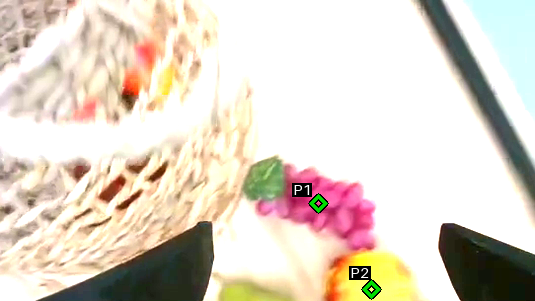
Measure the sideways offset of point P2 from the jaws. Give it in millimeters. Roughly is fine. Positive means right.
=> 52
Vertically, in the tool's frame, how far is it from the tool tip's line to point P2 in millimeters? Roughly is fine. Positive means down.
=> 137
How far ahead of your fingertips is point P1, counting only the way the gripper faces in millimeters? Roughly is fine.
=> 184
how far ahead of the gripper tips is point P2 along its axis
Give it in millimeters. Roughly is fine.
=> 136
